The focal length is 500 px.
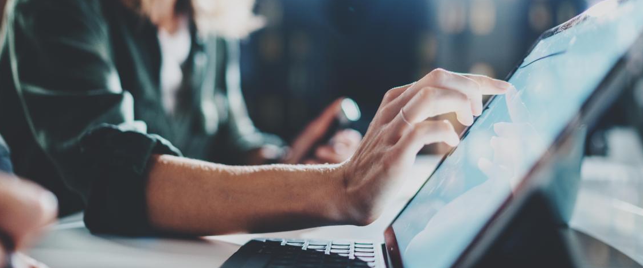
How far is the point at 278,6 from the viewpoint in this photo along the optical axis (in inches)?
127

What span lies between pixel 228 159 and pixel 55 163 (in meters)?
0.80

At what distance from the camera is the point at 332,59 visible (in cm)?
323

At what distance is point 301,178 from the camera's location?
0.65 meters

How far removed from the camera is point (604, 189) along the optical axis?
108 centimetres

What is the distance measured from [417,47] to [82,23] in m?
2.72

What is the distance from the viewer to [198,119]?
131 cm

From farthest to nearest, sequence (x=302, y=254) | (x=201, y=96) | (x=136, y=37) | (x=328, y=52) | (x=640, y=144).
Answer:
(x=328, y=52) > (x=640, y=144) > (x=201, y=96) > (x=136, y=37) > (x=302, y=254)

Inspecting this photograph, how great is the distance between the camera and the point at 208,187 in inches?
25.8

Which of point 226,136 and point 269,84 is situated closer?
point 226,136

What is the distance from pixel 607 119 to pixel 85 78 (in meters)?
0.69

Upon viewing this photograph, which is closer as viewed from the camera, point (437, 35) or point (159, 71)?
point (159, 71)

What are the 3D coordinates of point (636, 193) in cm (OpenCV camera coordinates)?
(65, 12, 106)

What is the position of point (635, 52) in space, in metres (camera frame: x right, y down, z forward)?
(0.26, -0.07, 0.42)

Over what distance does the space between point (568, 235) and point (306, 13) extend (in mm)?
2735

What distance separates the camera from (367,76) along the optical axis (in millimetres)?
3264

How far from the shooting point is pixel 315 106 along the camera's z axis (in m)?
3.24

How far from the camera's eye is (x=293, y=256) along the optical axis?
1.74 feet

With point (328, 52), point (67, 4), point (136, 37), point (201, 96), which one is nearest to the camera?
point (67, 4)

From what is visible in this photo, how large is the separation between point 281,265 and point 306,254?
57mm

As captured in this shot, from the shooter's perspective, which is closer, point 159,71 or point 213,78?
point 159,71

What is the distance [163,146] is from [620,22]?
56 centimetres

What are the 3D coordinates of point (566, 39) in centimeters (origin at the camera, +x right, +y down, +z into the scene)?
(25, -10, 52)
